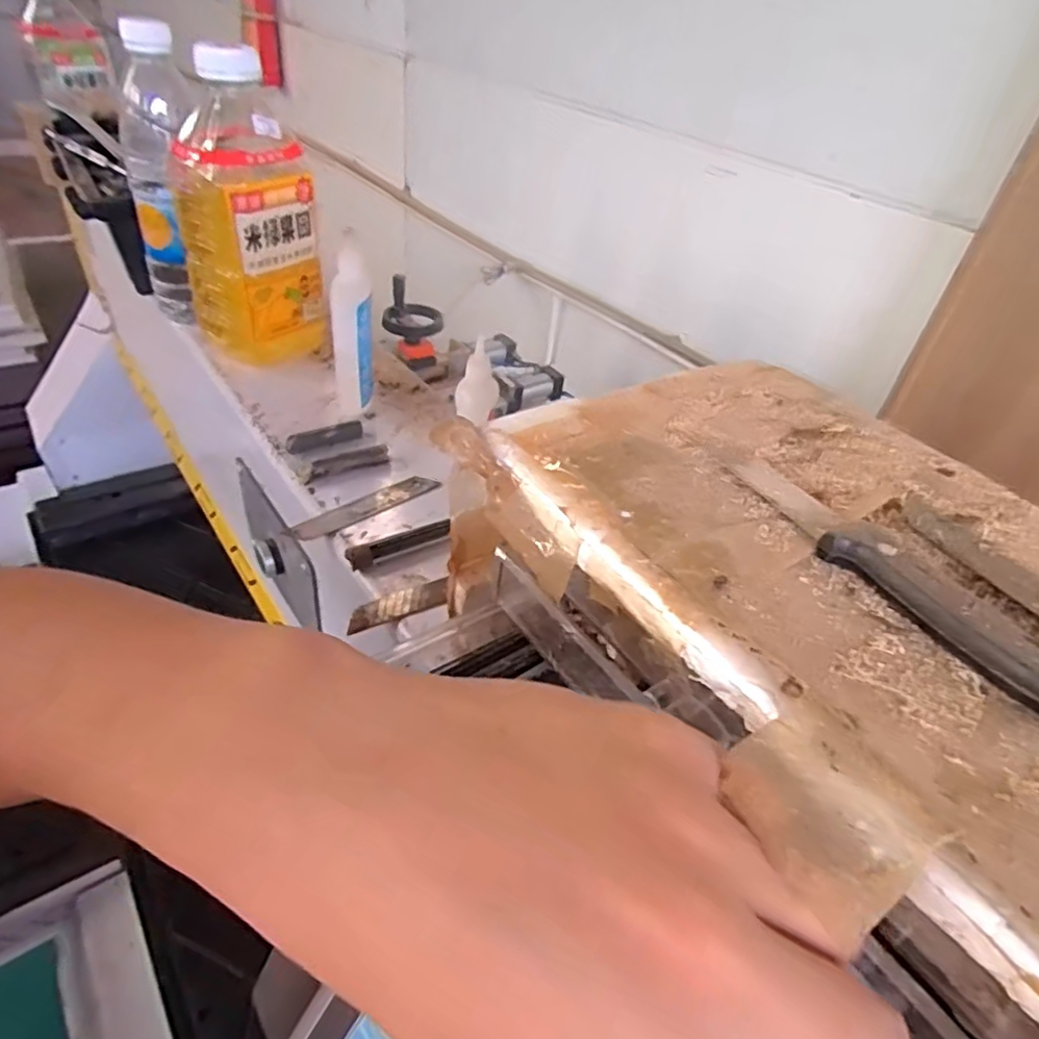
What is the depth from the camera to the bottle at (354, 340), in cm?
46.2
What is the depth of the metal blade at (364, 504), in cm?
41.9
